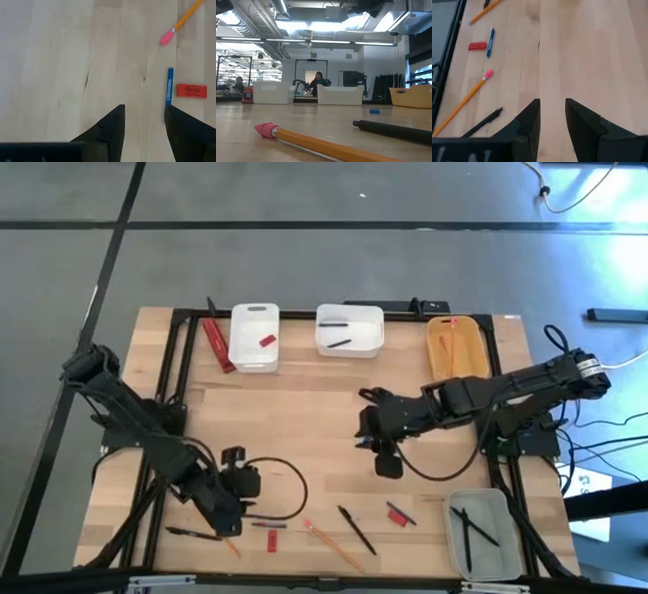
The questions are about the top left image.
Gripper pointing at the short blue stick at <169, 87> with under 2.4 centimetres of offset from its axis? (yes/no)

No.

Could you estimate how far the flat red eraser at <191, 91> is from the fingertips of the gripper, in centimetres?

15.3 centimetres.

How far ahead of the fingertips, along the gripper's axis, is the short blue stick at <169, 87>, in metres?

0.126 metres.

